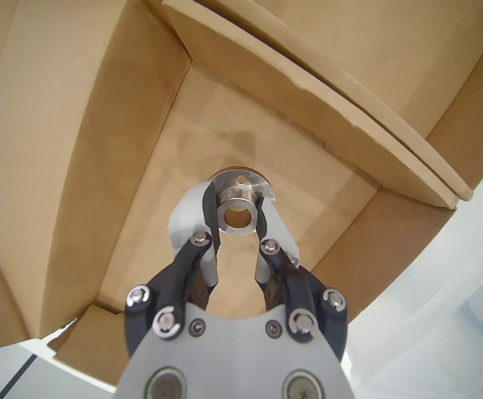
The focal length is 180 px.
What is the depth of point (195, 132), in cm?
15.7
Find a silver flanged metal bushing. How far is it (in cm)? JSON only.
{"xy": [239, 187], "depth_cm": 12.4}
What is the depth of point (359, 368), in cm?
26.2
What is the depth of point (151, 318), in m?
0.066
